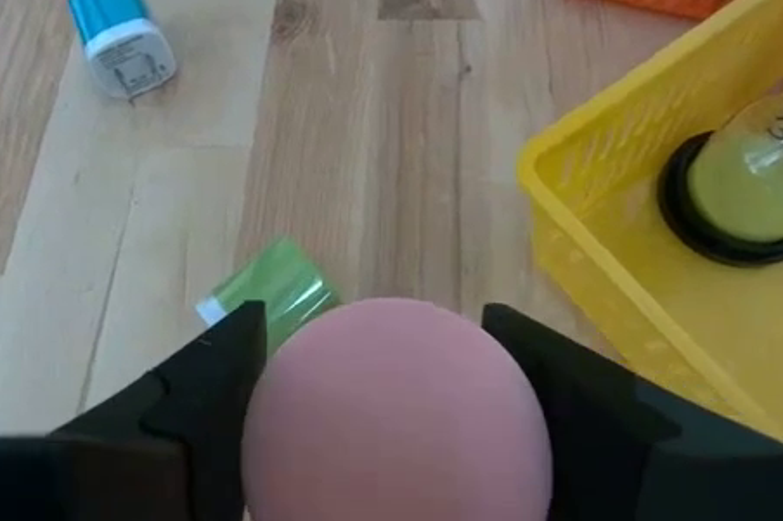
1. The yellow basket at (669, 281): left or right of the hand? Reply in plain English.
To bring the tool in line with the yellow basket at (669, 281), nudge it right.
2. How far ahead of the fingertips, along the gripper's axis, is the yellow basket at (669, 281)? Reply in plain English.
To be level with the yellow basket at (669, 281), the gripper must still advance 0.064 meters.
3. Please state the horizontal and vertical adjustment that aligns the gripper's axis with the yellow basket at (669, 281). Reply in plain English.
To line the gripper up with the yellow basket at (669, 281) in its own frame, it should move 0.098 meters right and 0.020 meters down.
